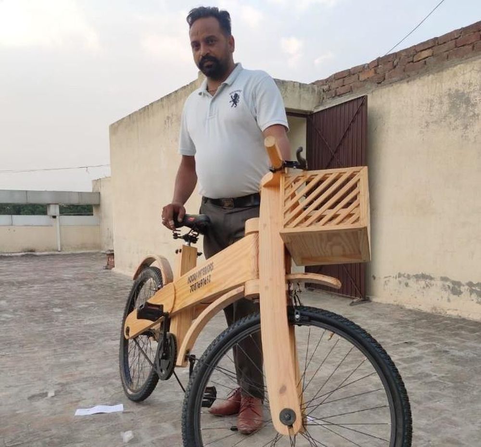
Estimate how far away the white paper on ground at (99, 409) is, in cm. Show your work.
Edge pixels: (74, 412), (123, 407)
Actual size ≈ 27.5 cm
Size in the image = √((123 − 74)² + (412 − 407)²) = 49 px
Focal length ≈ 450 px
Distance = focal length × actual size ÷ size in the image = 450 × 27.5 ÷ 49 = 252.6 cm
